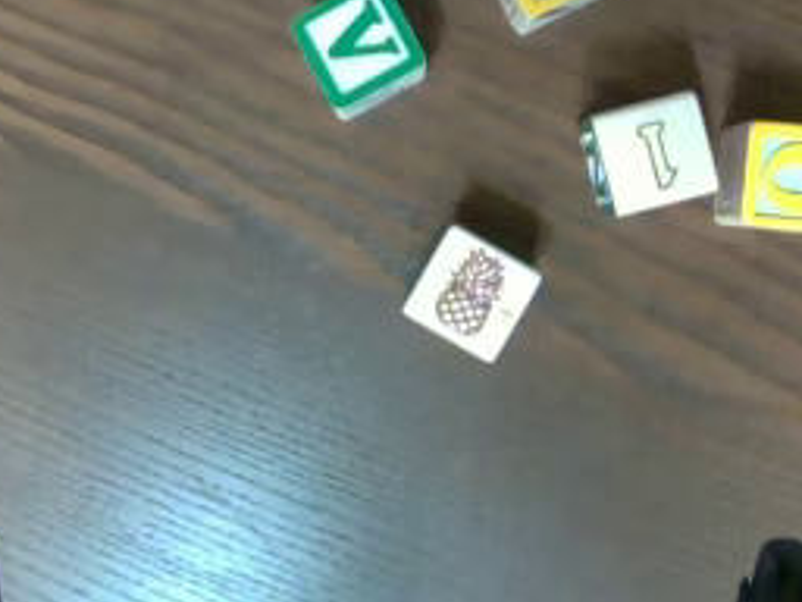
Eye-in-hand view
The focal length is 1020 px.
(1) Checking: how far is the pale block at <474, 286> from my camera right now in metres?
Solution: Roughly 0.29 m.
(2) The pale block at <474, 286> less wide than 0.012 m? Yes or no?
Solution: No.
